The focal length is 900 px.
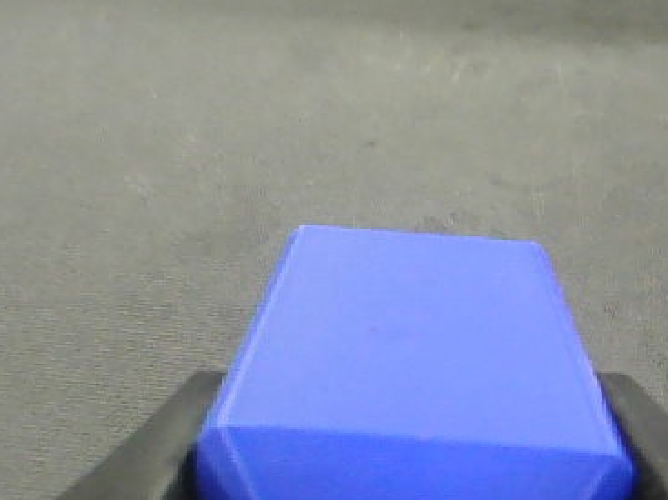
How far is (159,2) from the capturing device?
63.5 cm

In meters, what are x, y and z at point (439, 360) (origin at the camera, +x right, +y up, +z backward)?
(0.012, -0.013, -0.107)

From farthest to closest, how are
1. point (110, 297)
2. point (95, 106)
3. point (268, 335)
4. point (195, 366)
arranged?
point (95, 106) > point (110, 297) > point (195, 366) > point (268, 335)

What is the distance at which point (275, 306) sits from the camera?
0.387 ft

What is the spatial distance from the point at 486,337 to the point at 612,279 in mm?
348

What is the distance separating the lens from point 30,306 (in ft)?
1.43

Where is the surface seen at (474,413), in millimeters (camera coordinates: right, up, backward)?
(15, -17, -96)

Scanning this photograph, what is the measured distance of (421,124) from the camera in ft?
1.75

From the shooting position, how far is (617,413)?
102mm

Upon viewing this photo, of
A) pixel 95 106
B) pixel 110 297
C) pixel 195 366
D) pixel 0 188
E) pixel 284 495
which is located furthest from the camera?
pixel 95 106

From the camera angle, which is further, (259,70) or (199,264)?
(259,70)

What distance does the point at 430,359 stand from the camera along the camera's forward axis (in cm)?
10.7

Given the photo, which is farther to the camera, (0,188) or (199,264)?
(0,188)

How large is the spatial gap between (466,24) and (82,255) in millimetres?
309

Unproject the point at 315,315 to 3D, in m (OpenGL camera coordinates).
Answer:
(-0.002, -0.008, -0.116)

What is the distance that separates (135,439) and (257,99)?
1.526 ft

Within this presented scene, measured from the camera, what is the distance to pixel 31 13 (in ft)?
2.04

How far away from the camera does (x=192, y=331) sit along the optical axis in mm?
422

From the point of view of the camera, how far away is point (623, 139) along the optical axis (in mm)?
520

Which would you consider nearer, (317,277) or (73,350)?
(317,277)

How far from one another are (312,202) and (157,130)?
4.39 inches

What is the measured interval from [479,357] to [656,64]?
0.52m

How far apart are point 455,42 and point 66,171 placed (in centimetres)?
26.2
